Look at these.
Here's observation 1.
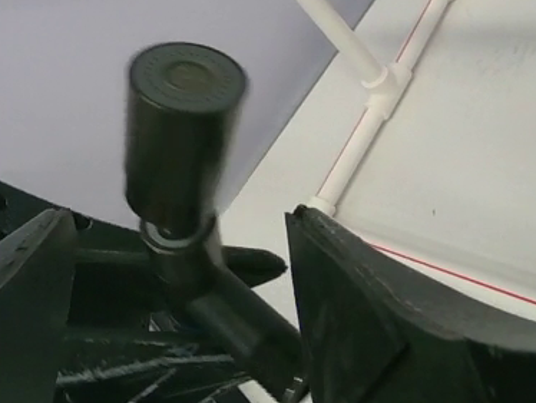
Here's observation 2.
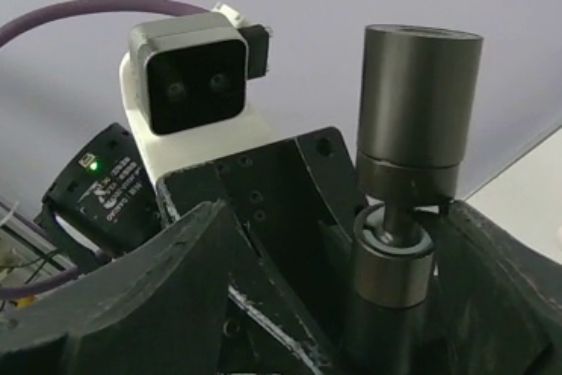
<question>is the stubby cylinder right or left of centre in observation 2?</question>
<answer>Right</answer>
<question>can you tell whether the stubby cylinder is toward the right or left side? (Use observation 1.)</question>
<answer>Left</answer>
